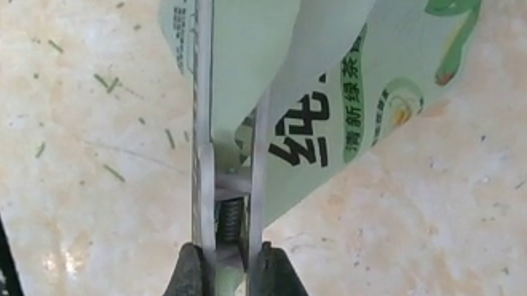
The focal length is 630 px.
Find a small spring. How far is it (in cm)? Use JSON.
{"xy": [229, 208], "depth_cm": 14.0}
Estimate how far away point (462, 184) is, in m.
0.39
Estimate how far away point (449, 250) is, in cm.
39.3
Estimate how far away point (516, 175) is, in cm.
38.2
